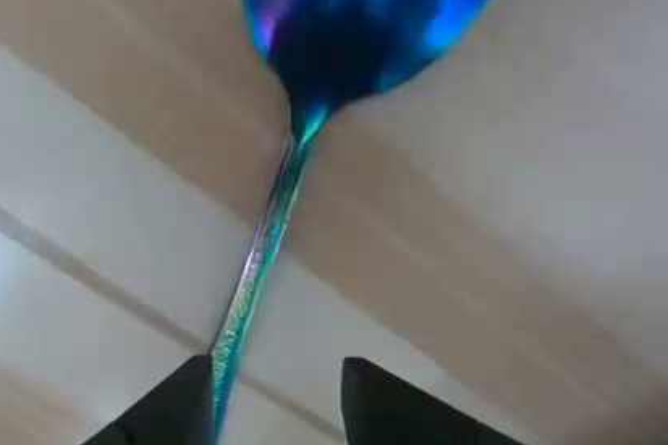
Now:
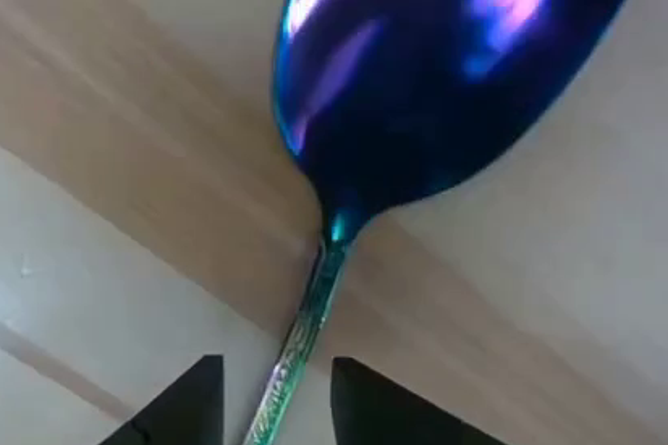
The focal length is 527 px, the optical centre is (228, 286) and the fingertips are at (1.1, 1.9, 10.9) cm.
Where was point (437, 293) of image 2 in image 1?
[393, 183]
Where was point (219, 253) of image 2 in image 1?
[200, 148]
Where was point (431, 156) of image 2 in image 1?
[382, 53]
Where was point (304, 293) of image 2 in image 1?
[274, 183]
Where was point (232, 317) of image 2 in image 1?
[212, 206]
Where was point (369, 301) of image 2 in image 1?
[333, 190]
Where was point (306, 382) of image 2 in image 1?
[280, 267]
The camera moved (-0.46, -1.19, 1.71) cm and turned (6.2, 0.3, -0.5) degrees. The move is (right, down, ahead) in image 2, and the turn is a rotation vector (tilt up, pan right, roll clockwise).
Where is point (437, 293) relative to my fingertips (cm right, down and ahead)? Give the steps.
Same point in image 1: (393, 183)
Lens distortion: small
Corrected for the turn = (393, 183) rotated by (-6.2, -0.3, 0.5) degrees = (388, 243)
Parallax in y = 243 - 293 = -50 px
Pixels from centre = 243 - 286 = -43 px
Depth = (focal length * move down - pixels from centre * move ahead) / parallax = (527 * (-1.19) - (-43) * 1.71) / (-50) = (-627.13 - (-73.53)) / (-50) = -553.6 / (-50) = 11.1 cm
Right of the camera = (x - centre x) * depth / focal length = (437 - 228) * 11.1 / 527 = 4.4 cm
Down from the camera = (y - centre y) * depth / focal length = (293 - 286) * 11.1 / 527 = 0.1 cm
Offset = (right, down, depth) - fingertips = (4.4, 0.1, 11.1) - (1.1, 1.9, 10.9) = (3.3, -1.8, 0.2) cm
Would the fingertips close on that exact spot? maybe
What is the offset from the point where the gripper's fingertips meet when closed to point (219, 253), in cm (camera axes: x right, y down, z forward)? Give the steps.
Same point in image 1: (200, 148)
Lens distortion: small
Corrected for the turn = (200, 148) rotated by (-6.2, -0.3, 0.5) degrees = (199, 207)
Parallax in y = 207 - 253 = -46 px
Pixels from centre = 207 - 286 = -79 px
Depth = (focal length * move down - pixels from centre * move ahead) / parallax = (527 * (-1.19) - (-79) * 1.71) / (-46) = (-627.13 - (-135.09)) / (-46) = -492.04 / (-46) = 10.7 cm
Right of the camera = (x - centre x) * depth / focal length = (219 - 228) * 10.7 / 527 = -0.2 cm
Down from the camera = (y - centre y) * depth / focal length = (253 - 286) * 10.7 / 527 = -0.7 cm
Offset = (right, down, depth) - fingertips = (-0.2, -0.7, 10.7) - (1.1, 1.9, 10.9) = (-1.3, -2.6, -0.2) cm
Would the fingertips close on that exact spot? no
